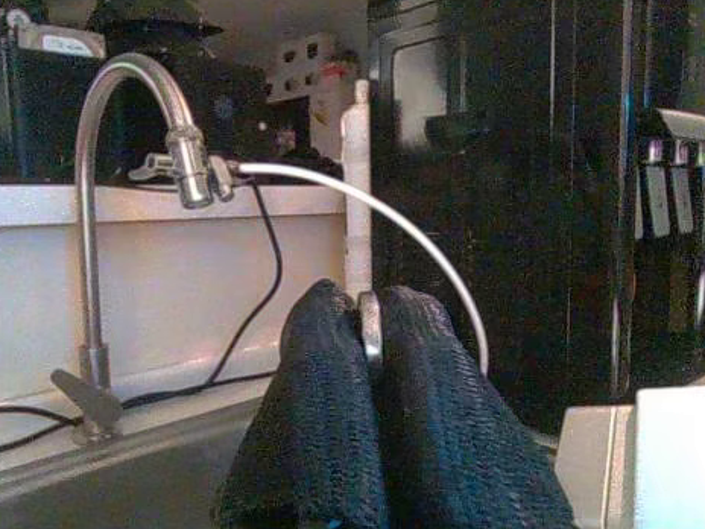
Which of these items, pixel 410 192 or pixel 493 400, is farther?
pixel 410 192

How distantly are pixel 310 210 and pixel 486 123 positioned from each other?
0.881 ft

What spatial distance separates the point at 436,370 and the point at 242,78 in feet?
2.469

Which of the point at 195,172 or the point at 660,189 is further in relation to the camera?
the point at 660,189

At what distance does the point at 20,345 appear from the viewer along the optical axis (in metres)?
0.550

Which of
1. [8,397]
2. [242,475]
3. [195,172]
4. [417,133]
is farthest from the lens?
[417,133]

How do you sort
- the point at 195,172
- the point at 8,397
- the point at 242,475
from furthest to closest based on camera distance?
the point at 8,397, the point at 195,172, the point at 242,475

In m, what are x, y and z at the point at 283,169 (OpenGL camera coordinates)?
(-0.055, 0.075, -0.485)

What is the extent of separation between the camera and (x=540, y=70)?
0.552 meters

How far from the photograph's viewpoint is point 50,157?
63.2 cm

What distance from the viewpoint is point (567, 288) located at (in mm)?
556

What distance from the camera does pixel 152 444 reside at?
1.818 ft

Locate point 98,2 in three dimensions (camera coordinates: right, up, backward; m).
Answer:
(-0.319, 0.329, -0.754)

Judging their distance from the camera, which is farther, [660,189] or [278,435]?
[660,189]

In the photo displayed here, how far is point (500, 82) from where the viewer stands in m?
0.580

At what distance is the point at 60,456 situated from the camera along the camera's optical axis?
1.681 ft

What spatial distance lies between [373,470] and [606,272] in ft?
1.698

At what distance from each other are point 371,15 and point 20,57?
37.4 centimetres

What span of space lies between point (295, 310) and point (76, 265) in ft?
1.820

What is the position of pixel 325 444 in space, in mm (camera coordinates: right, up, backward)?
(-3, -18, -62)

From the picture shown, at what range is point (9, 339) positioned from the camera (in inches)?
21.36

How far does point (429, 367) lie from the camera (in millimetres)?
74

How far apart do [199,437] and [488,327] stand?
0.984ft
